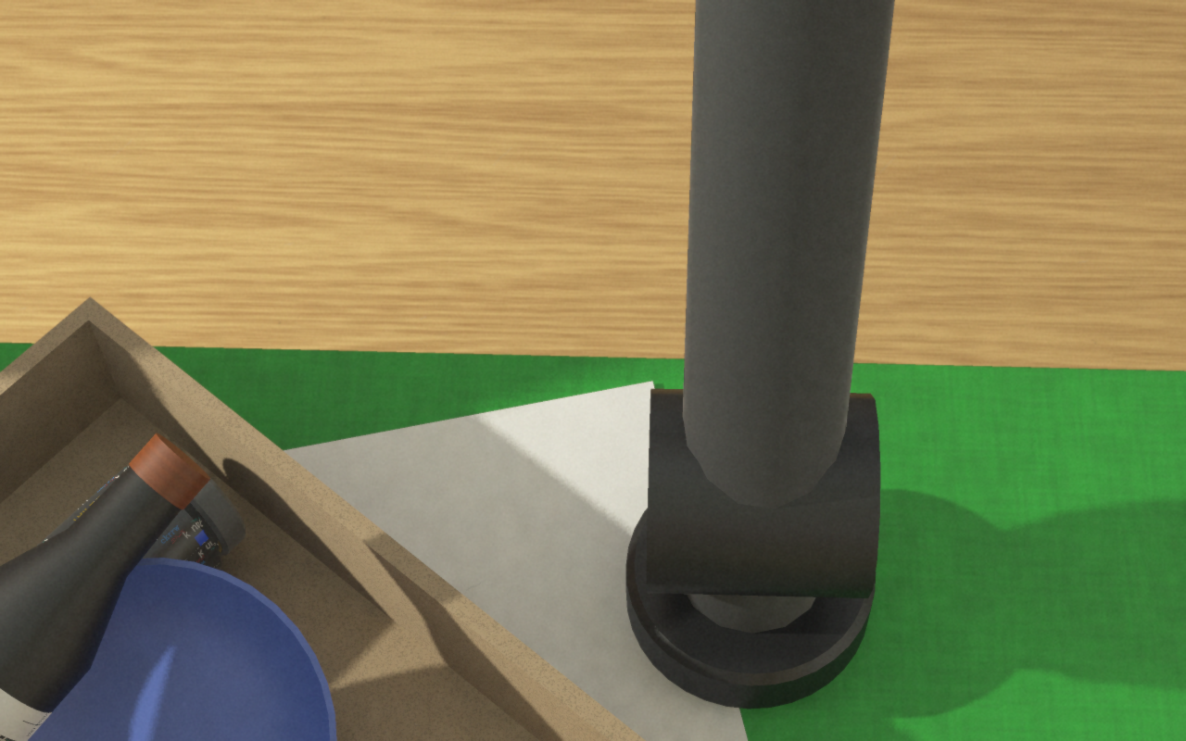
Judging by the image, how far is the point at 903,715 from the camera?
936mm

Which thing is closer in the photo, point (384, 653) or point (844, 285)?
point (844, 285)

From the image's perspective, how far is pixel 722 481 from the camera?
829 mm

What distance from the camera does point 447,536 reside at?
986 mm

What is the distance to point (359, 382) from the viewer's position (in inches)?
40.84

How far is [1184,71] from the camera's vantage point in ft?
6.325

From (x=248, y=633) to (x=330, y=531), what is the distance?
0.210 ft

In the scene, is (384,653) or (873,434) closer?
(873,434)

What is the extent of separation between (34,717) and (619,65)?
1223 mm

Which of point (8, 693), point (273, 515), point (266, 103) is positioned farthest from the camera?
point (266, 103)

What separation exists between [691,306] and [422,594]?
0.661ft

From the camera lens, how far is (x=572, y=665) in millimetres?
949

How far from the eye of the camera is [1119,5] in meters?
1.974

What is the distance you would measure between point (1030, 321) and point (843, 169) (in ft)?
3.639

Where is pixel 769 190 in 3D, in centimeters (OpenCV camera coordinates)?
(6.2, -6.4, 71.4)

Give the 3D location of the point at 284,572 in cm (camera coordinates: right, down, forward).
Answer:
(-14.9, 9.8, 97.4)

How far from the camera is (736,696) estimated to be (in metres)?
0.921

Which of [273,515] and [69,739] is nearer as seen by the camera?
[69,739]

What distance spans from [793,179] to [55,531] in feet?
1.344

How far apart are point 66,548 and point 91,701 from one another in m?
0.103

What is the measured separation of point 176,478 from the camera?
83.9cm

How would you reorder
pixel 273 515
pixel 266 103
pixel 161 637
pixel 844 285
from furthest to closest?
pixel 266 103 → pixel 273 515 → pixel 161 637 → pixel 844 285

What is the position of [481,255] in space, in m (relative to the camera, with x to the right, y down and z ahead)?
(-0.101, -0.105, 1.829)
